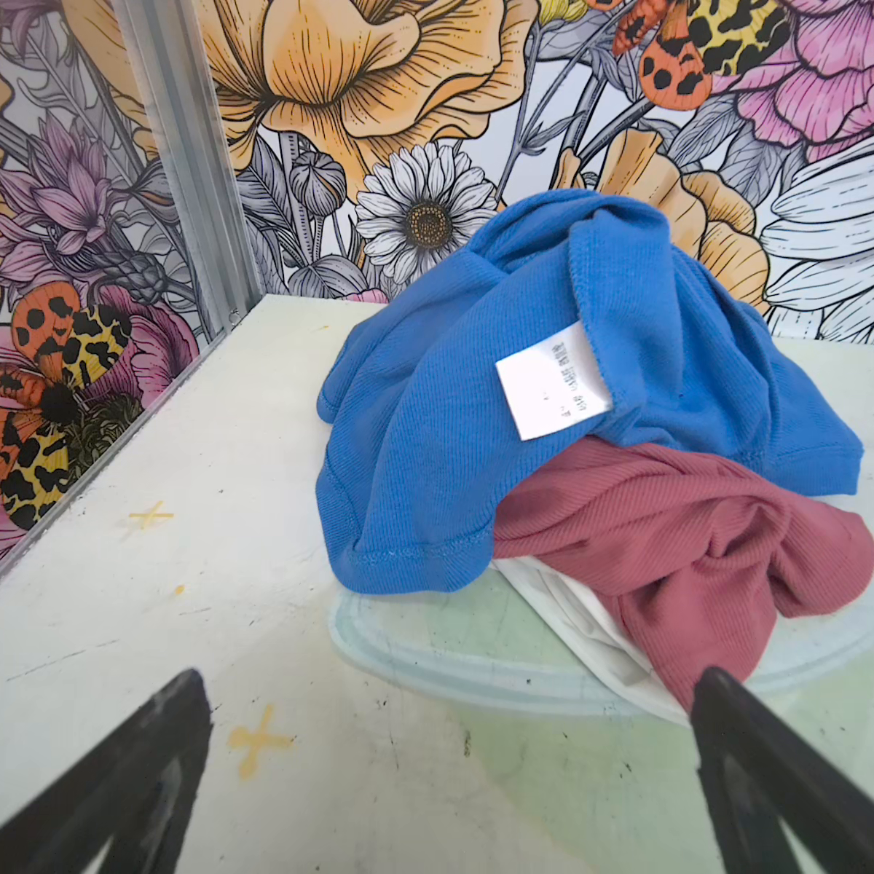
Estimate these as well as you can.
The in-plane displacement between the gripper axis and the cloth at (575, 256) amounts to 4.2 centimetres right and 6.1 centimetres up.
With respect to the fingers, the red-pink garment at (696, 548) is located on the right.
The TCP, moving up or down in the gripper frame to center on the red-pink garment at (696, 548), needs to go 3.4 centimetres down.
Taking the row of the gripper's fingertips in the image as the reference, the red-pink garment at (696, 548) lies above it.
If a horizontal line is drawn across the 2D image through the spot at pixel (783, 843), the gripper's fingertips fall above it.
